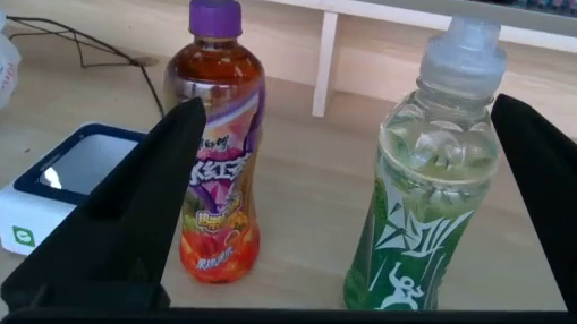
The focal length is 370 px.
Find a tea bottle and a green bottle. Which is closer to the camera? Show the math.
Tea bottle: at (218, 146), depth ~ 21.7 cm
Green bottle: at (423, 202), depth ~ 18.1 cm
Depths: 18.1 < 21.7
Closer to the camera: green bottle
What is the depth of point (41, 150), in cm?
41.3
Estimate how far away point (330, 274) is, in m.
0.31
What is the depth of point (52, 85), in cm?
53.9
